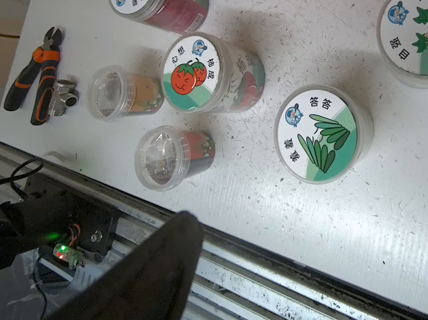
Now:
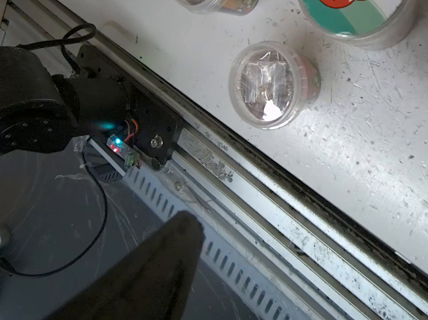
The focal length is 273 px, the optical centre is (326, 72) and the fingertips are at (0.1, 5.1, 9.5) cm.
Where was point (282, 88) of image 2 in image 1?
[172, 156]
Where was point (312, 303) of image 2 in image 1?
out of view
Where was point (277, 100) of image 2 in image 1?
[170, 166]
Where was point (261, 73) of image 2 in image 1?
[157, 150]
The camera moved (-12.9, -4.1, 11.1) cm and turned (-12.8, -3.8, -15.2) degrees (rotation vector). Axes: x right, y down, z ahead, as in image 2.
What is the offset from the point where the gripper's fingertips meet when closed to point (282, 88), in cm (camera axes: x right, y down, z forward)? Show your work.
Match in image 1: (172, 156)
Lens distortion: small
Without the rotation = (172, 156) rotated by (12.8, 3.8, 15.2) degrees = (191, 54)
Parallax in x = 191 − 282 = -91 px
Pixels from centre = 191 − 326 = -135 px
Depth = (focal length × move right − pixels from centre × move ahead) ÷ parallax = (273 × (-12.9) − (-135) × 11.1) ÷ (-91) = (-3521.7 − (-1498.5)) ÷ (-91) = -2023.2 ÷ (-91) = 22.2 cm
Right of the camera = (x − centre x) × depth ÷ focal length = (282 − 326) × 22.2 ÷ 273 = -3.6 cm
Down from the camera = (y − centre y) × depth ÷ focal length = (88 − 72) × 22.2 ÷ 273 = 1.3 cm
From the fingertips = (right, down, depth) − fingertips = (-3.6, 1.3, 22.2) − (0.1, 5.1, 9.5) = (-3.7, -3.8, 12.7) cm
Is that point where the fingertips would close? no
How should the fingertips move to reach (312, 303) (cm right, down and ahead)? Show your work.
Match in image 1: out of view, so can't triangulate
Estimated depth ≈ 27.3 cm
Right of the camera ≈ -1.4 cm
Down from the camera ≈ 21.6 cm
From the fingertips = (right, down, depth) − fingertips = (-1.4, 21.6, 27.3) − (0.1, 5.1, 9.5) = (-1.5, 16.5, 17.8) cm
Is that point where the fingertips would close? no
